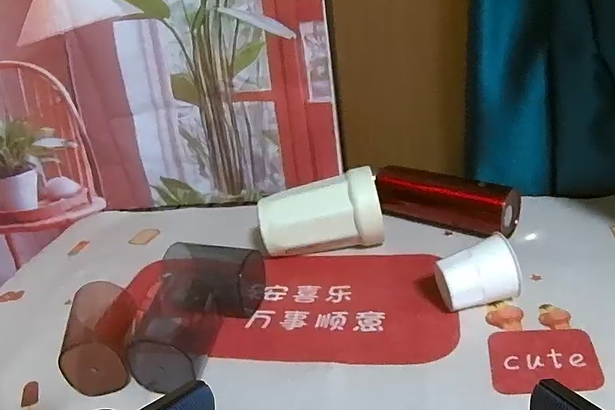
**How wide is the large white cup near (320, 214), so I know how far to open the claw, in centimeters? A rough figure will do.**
8

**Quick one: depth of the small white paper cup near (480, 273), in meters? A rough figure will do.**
0.42

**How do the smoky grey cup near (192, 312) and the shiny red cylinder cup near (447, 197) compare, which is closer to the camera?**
smoky grey cup

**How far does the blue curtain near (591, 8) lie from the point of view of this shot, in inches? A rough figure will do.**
17

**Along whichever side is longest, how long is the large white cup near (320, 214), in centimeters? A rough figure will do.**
13

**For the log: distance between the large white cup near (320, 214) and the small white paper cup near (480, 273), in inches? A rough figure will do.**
7

